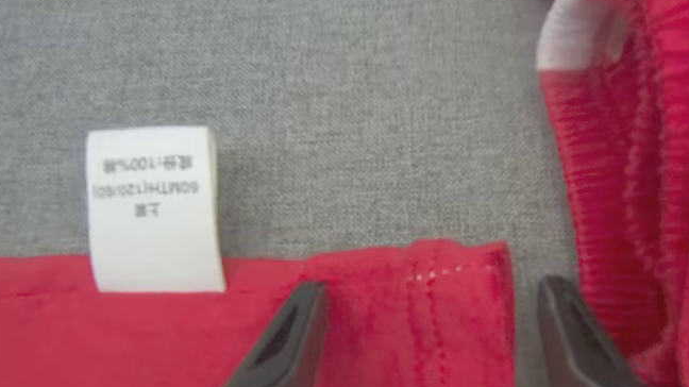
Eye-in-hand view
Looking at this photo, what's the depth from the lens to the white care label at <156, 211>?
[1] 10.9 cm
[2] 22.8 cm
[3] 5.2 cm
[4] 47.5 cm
1

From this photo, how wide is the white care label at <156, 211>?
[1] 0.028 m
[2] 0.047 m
1

